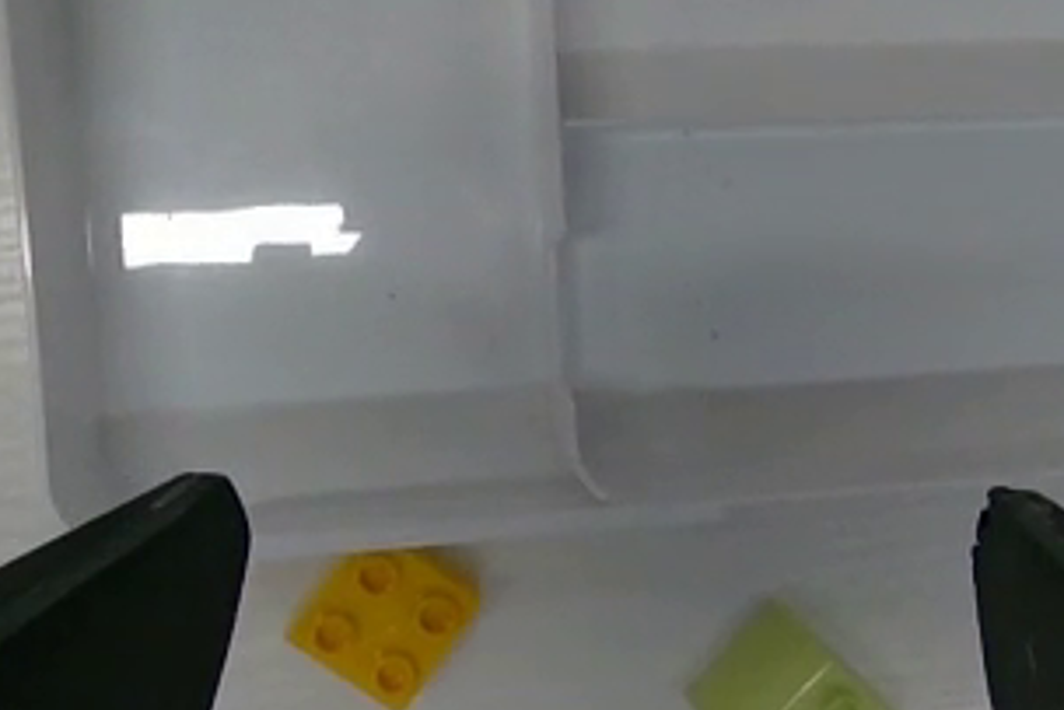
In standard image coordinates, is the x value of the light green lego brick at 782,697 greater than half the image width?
yes
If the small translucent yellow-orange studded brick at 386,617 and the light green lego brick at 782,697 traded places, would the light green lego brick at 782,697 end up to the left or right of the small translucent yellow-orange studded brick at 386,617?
left
